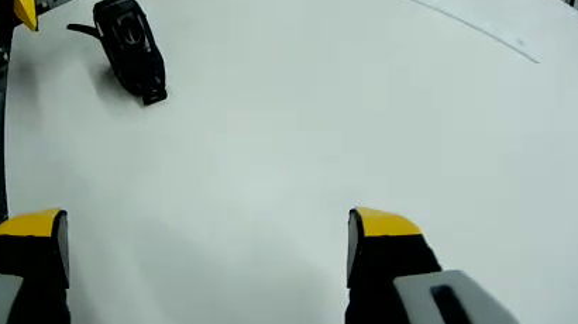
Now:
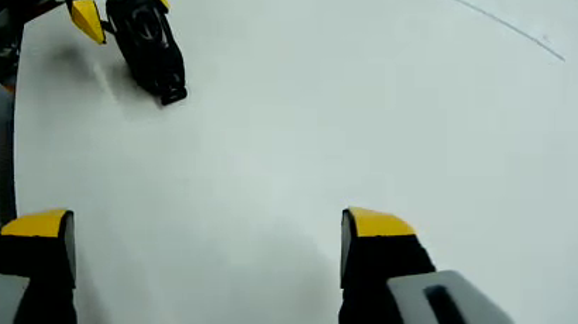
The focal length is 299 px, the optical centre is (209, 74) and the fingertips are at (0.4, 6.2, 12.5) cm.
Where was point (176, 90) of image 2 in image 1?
[157, 91]
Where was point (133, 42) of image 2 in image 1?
[118, 47]
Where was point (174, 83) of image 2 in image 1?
[155, 85]
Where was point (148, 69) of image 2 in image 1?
[132, 72]
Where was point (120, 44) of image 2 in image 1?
[106, 48]
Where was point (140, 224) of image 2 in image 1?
[126, 220]
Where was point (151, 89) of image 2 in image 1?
[134, 90]
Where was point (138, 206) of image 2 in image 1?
[124, 202]
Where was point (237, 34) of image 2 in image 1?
[217, 40]
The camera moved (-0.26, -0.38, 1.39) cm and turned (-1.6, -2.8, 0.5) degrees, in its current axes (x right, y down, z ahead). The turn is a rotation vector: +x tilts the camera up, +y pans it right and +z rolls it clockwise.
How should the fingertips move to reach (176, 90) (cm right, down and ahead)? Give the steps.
Match in image 1: (157, 91)
Lens distortion: small
Without the rotation = (157, 91) rotated by (1.6, 2.8, -0.5) degrees = (172, 83)
Disparity in y = 83 - 90 = -7 px, too small to triangulate
Estimated depth: about 25.6 cm
Right of the camera = (x - centre x) * depth / focal length = (176 - 209) * 25.6 / 299 = -2.8 cm
Down from the camera = (y - centre y) * depth / focal length = (90 - 74) * 25.6 / 299 = 1.4 cm
From the fingertips = (right, down, depth) - fingertips = (-2.8, 1.4, 25.6) - (0.4, 6.2, 12.5) = (-3.2, -4.8, 13.1) cm
Between the fingers? no
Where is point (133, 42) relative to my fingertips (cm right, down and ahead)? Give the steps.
Match in image 1: (118, 47)
Lens distortion: small
Without the rotation = (118, 47) rotated by (1.6, 2.8, -0.5) degrees = (133, 40)
Disparity in y = 40 - 42 = -2 px, too small to triangulate
Estimated depth: about 24.6 cm
Right of the camera: about -6.4 cm
Down from the camera: about -2.6 cm
From the fingertips = (right, down, depth) - fingertips = (-6.4, -2.6, 24.6) - (0.4, 6.2, 12.5) = (-6.8, -8.8, 12.1) cm
Between the fingers? no
